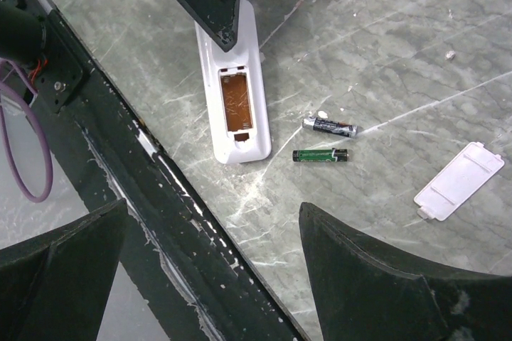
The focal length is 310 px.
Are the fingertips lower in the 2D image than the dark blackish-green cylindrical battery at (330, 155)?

Yes.

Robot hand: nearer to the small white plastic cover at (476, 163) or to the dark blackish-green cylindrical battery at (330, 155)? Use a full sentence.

Weighing the small white plastic cover at (476, 163) against the dark blackish-green cylindrical battery at (330, 155), the one closer to the hand is the dark blackish-green cylindrical battery.

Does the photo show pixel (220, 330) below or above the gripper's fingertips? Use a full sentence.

Pixel (220, 330) appears below the gripper's fingertips in the photo.

